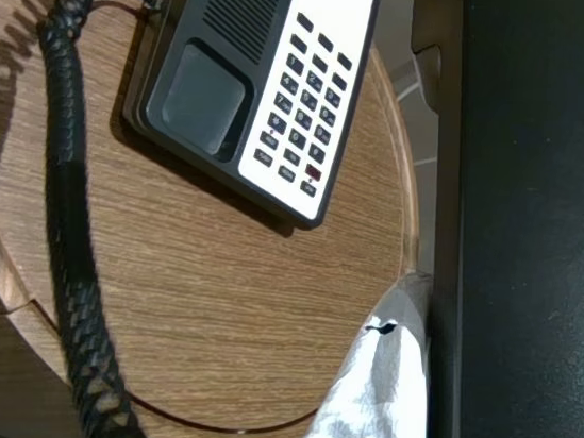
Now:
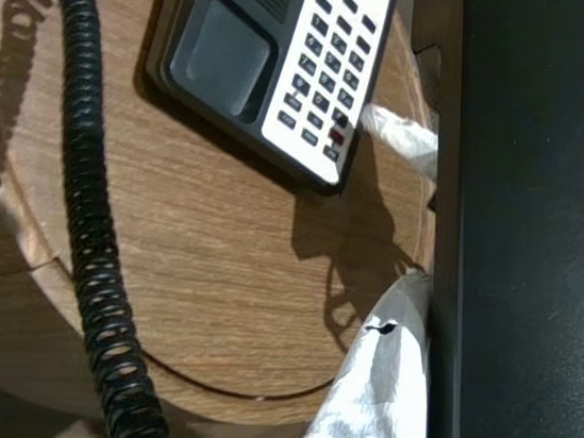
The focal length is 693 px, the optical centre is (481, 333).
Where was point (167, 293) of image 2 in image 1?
[145, 331]
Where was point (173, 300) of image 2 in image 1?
[152, 337]
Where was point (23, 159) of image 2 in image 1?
[0, 205]
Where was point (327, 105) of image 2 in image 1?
[303, 142]
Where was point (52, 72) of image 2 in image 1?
[31, 120]
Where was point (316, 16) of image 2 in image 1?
[291, 56]
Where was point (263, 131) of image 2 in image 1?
[240, 169]
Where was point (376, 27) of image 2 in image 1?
[351, 64]
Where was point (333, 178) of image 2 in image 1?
[311, 212]
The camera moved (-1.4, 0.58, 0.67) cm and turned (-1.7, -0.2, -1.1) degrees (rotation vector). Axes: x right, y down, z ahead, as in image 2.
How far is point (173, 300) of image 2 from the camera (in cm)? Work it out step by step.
In image 1: (152, 337)
Lens distortion: small
Without the rotation = (152, 337) rotated by (1.7, 0.2, 1.1) degrees = (155, 310)
Disparity in x = 155 - 173 = -18 px
Pixels from centre = 155 - 481 = -326 px
Depth = (focal length * move right - pixels from centre * move ahead) / disparity = (693 * (-1.4) - (-326) * 0.67) / (-18) = (-970.2 - (-218.42)) / (-18) = -751.78 / (-18) = 41.8 cm
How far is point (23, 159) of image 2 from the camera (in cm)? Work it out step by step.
In image 1: (0, 205)
Lens distortion: too large to triangulate
Estimated depth ≈ 33.6 cm
